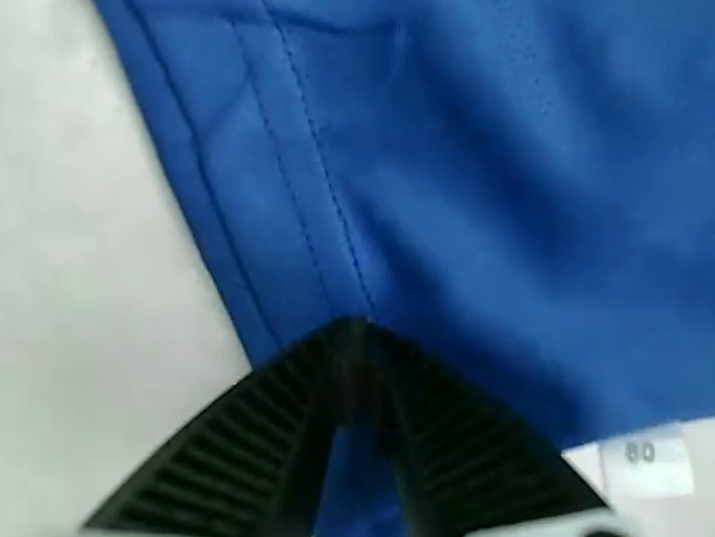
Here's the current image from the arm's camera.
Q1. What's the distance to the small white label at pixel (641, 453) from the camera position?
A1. 13.2 cm

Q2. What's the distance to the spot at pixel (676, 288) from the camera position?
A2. 12.7 cm

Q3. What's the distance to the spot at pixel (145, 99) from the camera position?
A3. 12.0 cm

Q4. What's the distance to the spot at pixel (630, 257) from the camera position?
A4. 12.6 cm

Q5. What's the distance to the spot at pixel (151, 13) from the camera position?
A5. 11.5 cm

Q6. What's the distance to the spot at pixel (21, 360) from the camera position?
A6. 14.4 cm

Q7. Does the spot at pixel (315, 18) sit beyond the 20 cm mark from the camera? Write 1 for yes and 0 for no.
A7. 0

